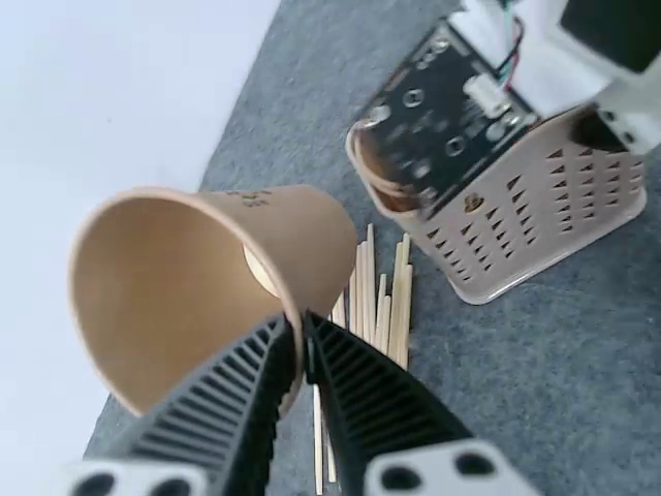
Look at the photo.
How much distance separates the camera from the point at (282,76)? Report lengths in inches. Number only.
16.7

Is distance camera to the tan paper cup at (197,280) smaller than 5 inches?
no

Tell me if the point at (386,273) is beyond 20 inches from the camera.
no

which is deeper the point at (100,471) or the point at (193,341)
point at (193,341)

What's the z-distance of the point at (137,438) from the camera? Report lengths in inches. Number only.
3.3

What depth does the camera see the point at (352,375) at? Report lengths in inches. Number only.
3.9

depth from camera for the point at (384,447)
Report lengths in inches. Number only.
3.2

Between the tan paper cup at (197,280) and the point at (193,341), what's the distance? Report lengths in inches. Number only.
1.0

